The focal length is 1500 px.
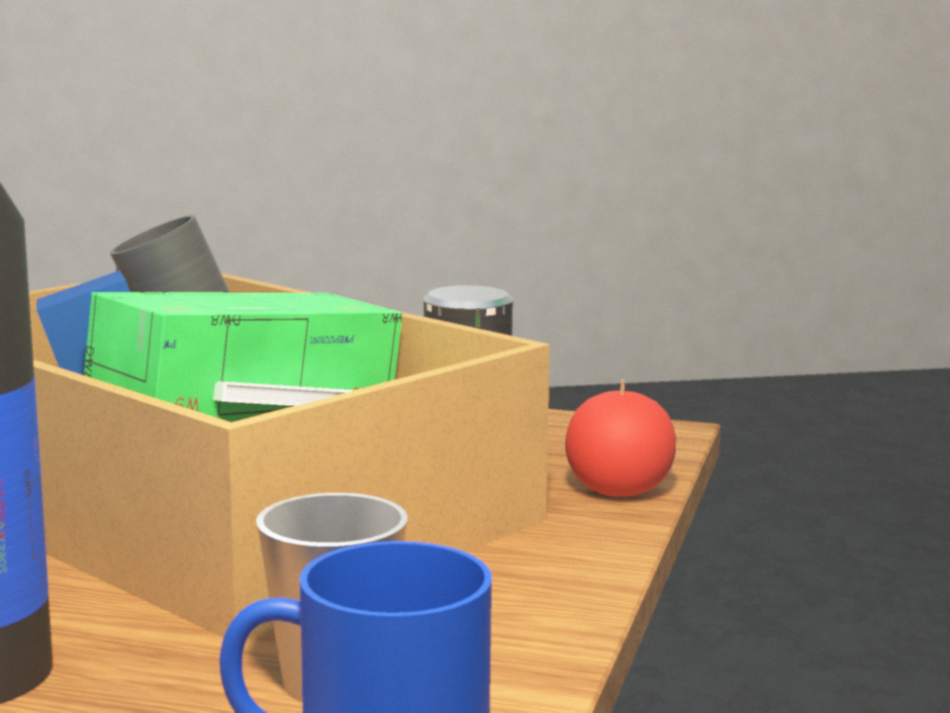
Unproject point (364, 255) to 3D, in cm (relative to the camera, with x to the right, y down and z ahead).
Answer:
(-26.0, -23.7, 352.4)

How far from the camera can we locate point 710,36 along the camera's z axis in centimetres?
356.8

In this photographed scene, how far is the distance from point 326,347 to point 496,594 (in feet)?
0.683

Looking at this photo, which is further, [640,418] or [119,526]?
[640,418]

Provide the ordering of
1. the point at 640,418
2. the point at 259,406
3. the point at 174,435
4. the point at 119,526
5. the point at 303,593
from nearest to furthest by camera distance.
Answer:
the point at 303,593
the point at 174,435
the point at 119,526
the point at 259,406
the point at 640,418

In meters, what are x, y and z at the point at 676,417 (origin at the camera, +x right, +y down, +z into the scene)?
(0.465, 0.140, 3.452)

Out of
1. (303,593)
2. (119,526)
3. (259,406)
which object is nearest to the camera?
(303,593)

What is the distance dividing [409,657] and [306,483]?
0.741ft

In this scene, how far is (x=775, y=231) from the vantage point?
12.219 feet

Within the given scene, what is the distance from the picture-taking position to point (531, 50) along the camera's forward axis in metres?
3.488

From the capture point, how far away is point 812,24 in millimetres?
3614

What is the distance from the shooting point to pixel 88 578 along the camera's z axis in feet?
2.912

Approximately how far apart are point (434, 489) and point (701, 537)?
1.877 meters

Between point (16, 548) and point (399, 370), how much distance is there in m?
0.373

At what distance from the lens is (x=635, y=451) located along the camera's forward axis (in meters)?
1.000

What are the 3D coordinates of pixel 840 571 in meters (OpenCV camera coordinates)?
(0.626, 0.368, 2.559)

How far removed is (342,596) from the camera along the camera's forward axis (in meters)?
0.680

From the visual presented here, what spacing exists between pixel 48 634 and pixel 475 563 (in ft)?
0.804

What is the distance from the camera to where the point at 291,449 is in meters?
0.809

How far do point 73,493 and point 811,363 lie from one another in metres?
3.145

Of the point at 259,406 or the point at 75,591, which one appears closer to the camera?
the point at 75,591

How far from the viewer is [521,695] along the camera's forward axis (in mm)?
748
